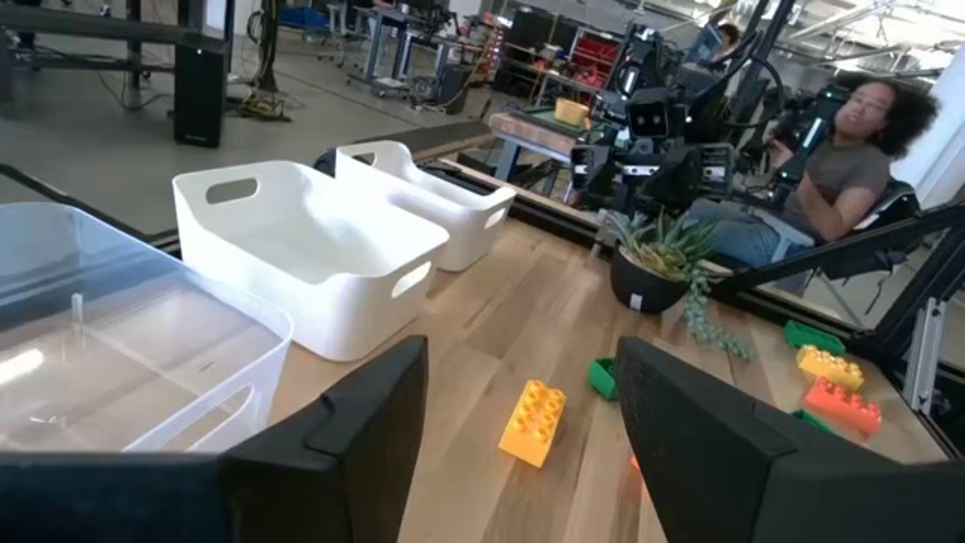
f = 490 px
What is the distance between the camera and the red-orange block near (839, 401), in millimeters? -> ~502 millimeters.
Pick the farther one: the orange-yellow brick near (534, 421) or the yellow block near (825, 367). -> The yellow block.
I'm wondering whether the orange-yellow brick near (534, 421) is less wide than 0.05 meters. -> Yep.
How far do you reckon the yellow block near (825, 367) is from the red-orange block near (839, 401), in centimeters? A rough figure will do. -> ~8 centimeters.
